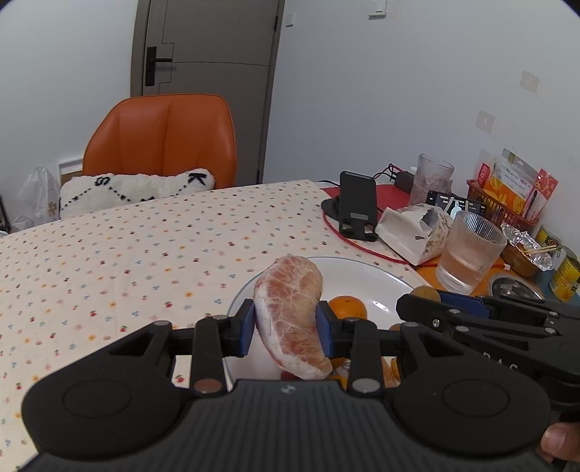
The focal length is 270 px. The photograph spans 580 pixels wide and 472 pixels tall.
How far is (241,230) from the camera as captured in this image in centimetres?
38.3

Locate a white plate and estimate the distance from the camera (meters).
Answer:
[381, 286], 0.280 meters

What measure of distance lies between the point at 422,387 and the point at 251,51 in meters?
1.79

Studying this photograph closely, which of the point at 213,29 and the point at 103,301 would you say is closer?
the point at 103,301

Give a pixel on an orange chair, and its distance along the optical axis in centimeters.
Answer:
[163, 138], 67.9 centimeters

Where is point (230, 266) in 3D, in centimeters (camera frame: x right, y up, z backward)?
(-7.0, -2.8, -32.1)

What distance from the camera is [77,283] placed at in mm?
252

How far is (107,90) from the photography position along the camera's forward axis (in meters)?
1.08

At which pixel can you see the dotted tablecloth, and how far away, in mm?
(127, 254), 310 mm

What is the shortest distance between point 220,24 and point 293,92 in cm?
63.0

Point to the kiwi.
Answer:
(426, 292)

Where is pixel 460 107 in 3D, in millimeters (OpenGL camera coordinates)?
(530, 415, -625)

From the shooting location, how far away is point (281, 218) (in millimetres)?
432

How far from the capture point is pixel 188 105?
656 millimetres

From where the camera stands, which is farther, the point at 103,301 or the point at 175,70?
the point at 175,70

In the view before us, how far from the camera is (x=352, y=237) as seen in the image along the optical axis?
0.41 meters

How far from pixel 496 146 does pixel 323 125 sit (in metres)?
0.84

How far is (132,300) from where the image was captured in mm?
252

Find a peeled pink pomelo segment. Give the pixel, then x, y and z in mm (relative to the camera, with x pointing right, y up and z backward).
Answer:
(291,316), at (2, -40, -146)

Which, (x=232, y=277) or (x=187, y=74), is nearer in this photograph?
(x=232, y=277)

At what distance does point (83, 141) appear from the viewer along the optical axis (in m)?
1.15

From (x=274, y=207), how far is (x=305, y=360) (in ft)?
1.14

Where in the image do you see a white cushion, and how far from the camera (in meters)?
[133,189], 0.604 meters
